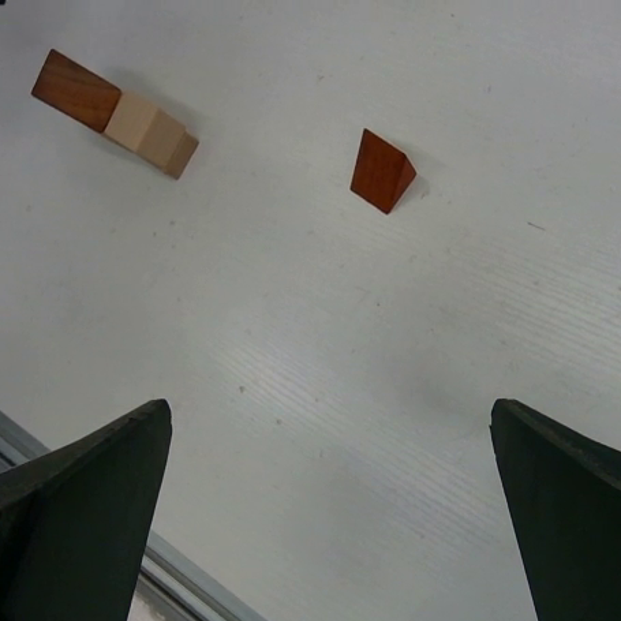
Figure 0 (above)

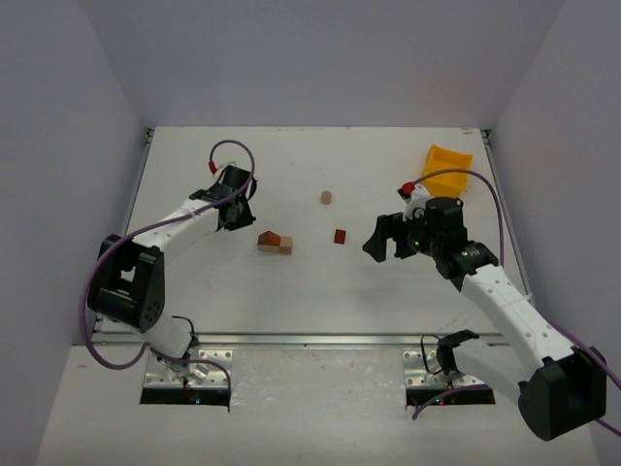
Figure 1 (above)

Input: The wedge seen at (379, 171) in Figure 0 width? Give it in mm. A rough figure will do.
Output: Measured across, the wedge seen at (379, 171) in Figure 0 comes to 32 millimeters.
